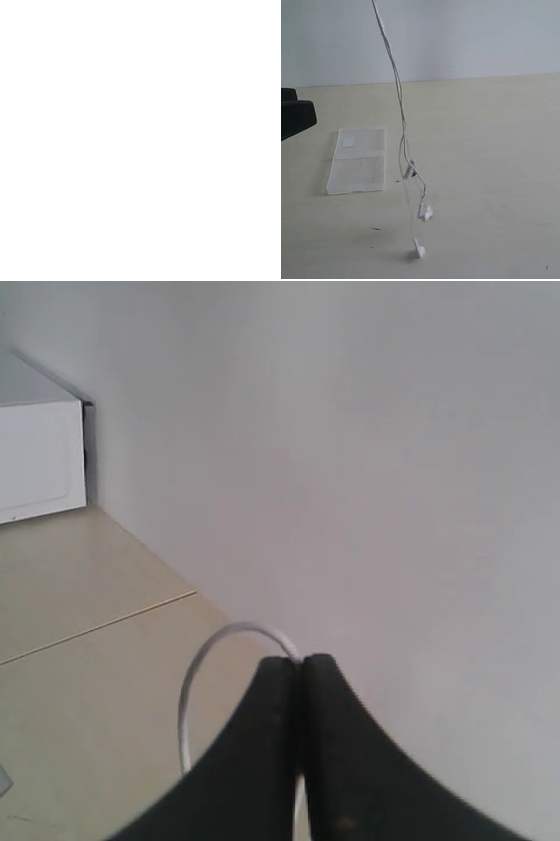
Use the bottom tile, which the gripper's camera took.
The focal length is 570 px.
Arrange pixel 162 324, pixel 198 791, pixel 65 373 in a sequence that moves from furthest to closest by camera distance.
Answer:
pixel 65 373, pixel 162 324, pixel 198 791

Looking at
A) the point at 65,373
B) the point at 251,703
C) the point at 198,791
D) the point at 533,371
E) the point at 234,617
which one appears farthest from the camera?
the point at 65,373

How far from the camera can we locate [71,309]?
3.601 ft

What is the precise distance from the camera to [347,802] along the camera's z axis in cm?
6.9

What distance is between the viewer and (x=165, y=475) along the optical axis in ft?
3.393

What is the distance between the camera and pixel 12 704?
825mm

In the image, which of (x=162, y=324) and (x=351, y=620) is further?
(x=162, y=324)

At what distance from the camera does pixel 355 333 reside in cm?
63.2

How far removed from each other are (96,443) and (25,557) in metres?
0.273

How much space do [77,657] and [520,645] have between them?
64.9 cm

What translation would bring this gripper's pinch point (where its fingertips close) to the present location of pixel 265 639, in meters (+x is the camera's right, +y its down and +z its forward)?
(-0.028, 0.107, 0.876)

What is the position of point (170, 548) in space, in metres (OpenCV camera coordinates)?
(-0.210, -0.024, 1.109)

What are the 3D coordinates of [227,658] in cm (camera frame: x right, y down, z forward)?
(-8.7, 15.9, 95.0)

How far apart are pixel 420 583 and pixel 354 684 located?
215 millimetres

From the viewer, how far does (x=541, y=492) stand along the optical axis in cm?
53.3

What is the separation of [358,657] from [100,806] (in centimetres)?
37.2

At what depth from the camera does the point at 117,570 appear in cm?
111.6

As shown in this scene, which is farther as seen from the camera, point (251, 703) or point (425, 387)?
point (425, 387)

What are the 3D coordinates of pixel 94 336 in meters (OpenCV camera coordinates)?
(-0.347, -0.419, 1.069)

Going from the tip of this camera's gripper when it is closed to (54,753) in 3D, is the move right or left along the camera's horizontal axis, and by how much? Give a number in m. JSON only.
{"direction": "left", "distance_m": 0.296}

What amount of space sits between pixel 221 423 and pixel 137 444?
0.271m

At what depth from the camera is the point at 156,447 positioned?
1024 millimetres

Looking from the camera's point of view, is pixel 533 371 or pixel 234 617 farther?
pixel 234 617

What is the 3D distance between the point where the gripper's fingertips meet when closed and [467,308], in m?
0.516

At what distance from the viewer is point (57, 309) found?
1137 mm

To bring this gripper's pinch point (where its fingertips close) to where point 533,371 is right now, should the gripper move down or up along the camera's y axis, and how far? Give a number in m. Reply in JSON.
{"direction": "up", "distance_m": 0.197}

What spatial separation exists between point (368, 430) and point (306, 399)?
104 mm
